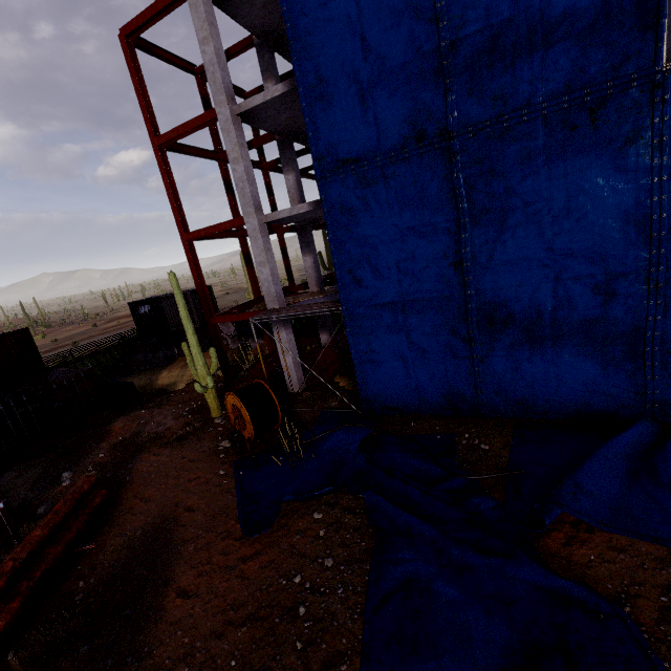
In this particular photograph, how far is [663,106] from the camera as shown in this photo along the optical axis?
22.6 feet

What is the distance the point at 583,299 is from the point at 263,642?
1001 centimetres

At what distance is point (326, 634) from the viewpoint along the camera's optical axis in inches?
216

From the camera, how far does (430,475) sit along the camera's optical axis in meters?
8.41

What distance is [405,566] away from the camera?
6.20 m

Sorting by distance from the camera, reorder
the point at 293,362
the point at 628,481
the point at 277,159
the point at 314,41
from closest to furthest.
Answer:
the point at 628,481 → the point at 314,41 → the point at 293,362 → the point at 277,159

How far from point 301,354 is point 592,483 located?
49.3 feet

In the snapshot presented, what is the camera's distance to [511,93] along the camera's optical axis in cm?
779

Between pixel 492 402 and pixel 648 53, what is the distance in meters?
8.57

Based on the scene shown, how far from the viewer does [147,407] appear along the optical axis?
17266 mm

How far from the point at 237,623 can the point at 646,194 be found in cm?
1200

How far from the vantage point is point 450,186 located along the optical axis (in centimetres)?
886

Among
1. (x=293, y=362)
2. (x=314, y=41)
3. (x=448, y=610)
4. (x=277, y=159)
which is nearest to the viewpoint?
(x=448, y=610)

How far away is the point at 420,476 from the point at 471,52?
10235 millimetres

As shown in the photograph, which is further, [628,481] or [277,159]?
[277,159]

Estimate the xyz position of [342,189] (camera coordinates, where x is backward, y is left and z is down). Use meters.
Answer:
(-10.01, -0.20, -4.36)

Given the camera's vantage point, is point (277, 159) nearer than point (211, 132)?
No

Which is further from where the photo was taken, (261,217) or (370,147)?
(261,217)

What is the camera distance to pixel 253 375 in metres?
17.5

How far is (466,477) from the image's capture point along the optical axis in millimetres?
7898

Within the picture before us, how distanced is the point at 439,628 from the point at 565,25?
11.7 metres

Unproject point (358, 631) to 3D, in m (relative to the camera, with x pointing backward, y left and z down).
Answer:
(-5.43, -0.37, 4.80)

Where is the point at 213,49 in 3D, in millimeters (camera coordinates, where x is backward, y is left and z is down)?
(-12023, 4377, -10239)
